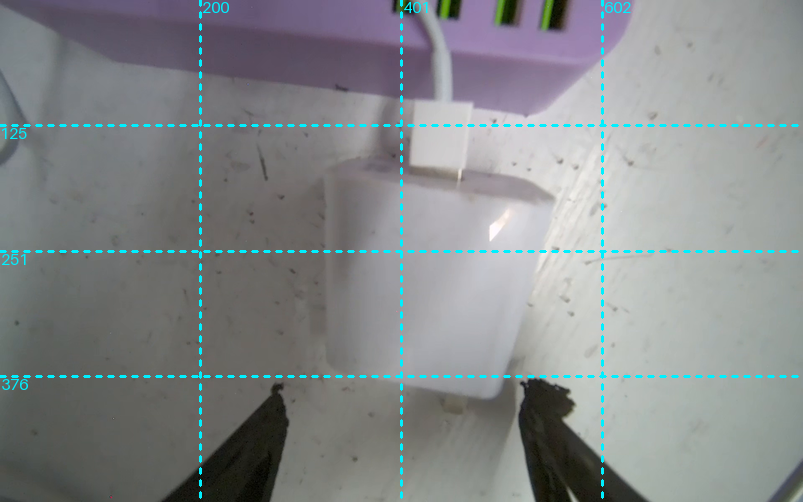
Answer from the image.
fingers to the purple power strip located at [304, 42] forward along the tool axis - 19 mm
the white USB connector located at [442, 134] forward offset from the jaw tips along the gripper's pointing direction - 6 mm
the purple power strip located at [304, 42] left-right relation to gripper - left
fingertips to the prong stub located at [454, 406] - 23 mm
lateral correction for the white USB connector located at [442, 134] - 10 mm to the right
